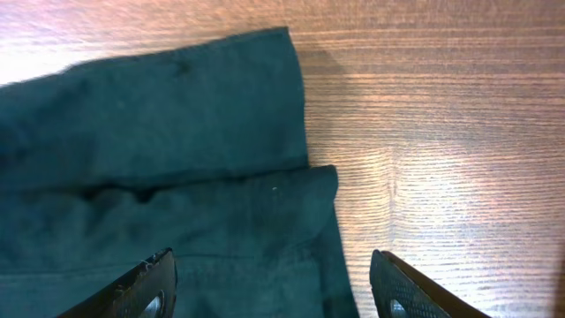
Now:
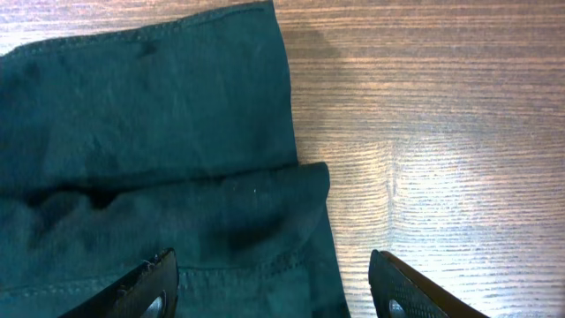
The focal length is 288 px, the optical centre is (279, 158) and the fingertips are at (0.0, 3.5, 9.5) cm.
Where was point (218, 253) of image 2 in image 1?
[242, 243]
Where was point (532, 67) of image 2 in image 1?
[515, 82]
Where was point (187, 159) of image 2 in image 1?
[215, 162]
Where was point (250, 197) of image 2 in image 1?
[269, 195]
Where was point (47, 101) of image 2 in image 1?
[96, 112]
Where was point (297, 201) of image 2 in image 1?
[309, 200]
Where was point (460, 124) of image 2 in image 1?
[453, 132]
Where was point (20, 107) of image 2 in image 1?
[73, 117]
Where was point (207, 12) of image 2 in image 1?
[233, 37]
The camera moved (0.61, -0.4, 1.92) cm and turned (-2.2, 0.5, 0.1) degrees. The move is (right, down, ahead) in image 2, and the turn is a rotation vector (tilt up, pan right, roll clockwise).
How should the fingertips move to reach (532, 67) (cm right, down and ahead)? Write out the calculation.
In image 1: (515, 82)
Lens distortion: small
With the camera's turn undone = (515, 82) rotated by (2.2, -0.5, -0.1) degrees = (513, 70)
Shift in x = 513 - 532 = -19 px
Pixels from centre = 513 - 279 = 234 px
Depth = (focal length × move right - pixels from centre × move ahead) / shift = (288 × 0.61 - 234 × 1.92) / (-19) = (175.68 - 449.28) / (-19) = -273.6 / (-19) = 14.4 cm
Right of the camera ≈ 12.8 cm
Down from the camera ≈ -4.6 cm
Offset = (right, down, depth) - fingertips = (12.8, -4.6, 14.4) - (0.0, 3.5, 9.5) = (12.8, -8.1, 4.9) cm
Would closing now pinch that exact spot? no
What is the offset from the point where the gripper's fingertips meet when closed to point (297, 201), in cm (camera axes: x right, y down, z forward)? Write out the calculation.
In image 1: (309, 200)
Lens distortion: small
With the camera's turn undone = (309, 200) rotated by (2.2, -0.5, -0.1) degrees = (306, 189)
Shift in y = 189 - 201 = -12 px
Pixels from centre = 189 - 158 = 31 px
Depth = (focal length × move down - pixels from centre × move ahead) / shift = (288 × (-0.4) - 31 × 1.92) / (-12) = (-115.2 - 59.52) / (-12) = -174.72 / (-12) = 14.6 cm
Right of the camera = (x - centre x) × depth / focal length = (297 - 279) × 14.6 / 288 = 0.9 cm
Down from the camera = (y - centre y) × depth / focal length = (201 - 158) × 14.6 / 288 = 2.2 cm
Offset = (right, down, depth) - fingertips = (0.9, 2.2, 14.6) - (0.0, 3.5, 9.5) = (0.9, -1.3, 5.1) cm
Would closing now pinch that exact spot? no
